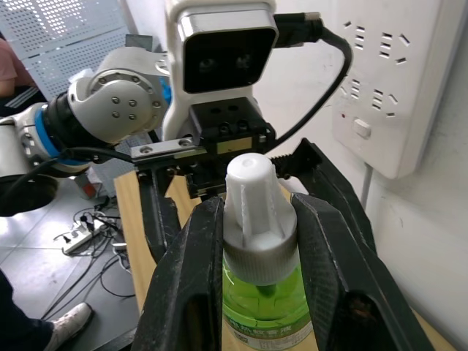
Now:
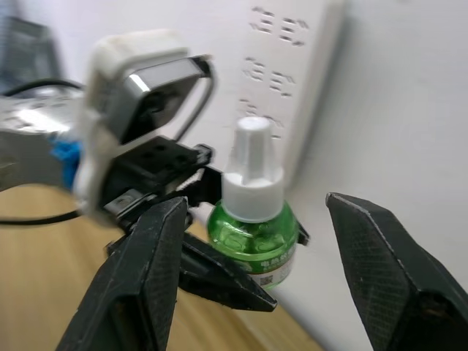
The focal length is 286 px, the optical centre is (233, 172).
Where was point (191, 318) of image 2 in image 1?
hidden
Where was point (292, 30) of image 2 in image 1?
out of view
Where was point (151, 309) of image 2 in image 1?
on the gripper
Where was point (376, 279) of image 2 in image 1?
on the gripper
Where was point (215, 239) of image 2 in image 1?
moved
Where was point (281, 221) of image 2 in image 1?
moved
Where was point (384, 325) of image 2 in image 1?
on the gripper
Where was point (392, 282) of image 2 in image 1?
on the gripper
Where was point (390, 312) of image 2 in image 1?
on the gripper
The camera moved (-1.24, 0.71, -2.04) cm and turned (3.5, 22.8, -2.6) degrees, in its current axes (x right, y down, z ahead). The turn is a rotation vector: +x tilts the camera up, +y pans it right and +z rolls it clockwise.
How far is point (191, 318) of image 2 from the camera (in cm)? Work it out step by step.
Match in image 1: hidden, so can't triangulate
Estimated depth ≈ 36.7 cm
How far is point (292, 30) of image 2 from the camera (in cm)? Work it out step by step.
Match in image 1: out of view, so can't triangulate
Estimated depth ≈ 22.3 cm
